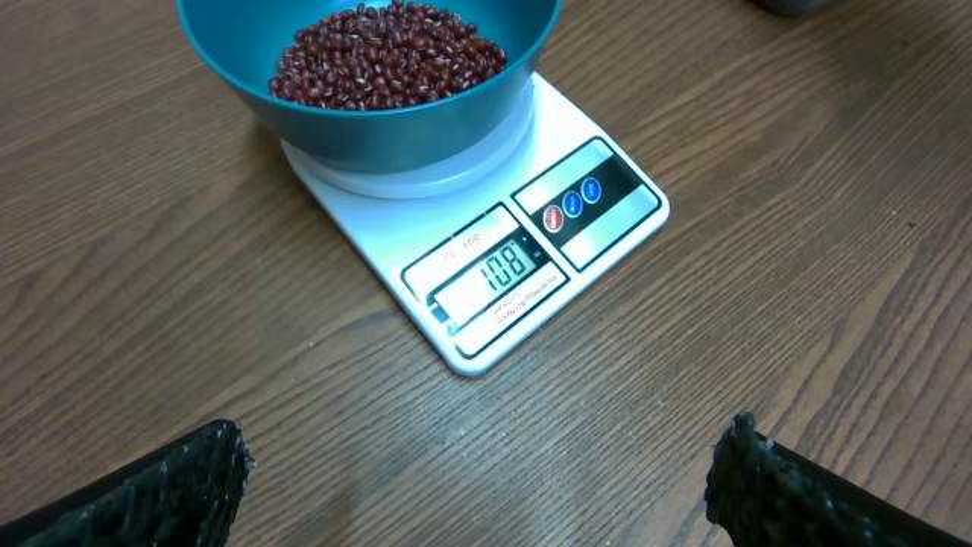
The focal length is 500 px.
| the bowl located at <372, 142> left/right of gripper | left |
| the display located at <508, 265> left/right of gripper | right |
| wrist image vertical delta from the tool axis to the bowl (inches) | up: 1.3 |
| measured fingertip distance to the scale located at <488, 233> (inches) | 6.6 |
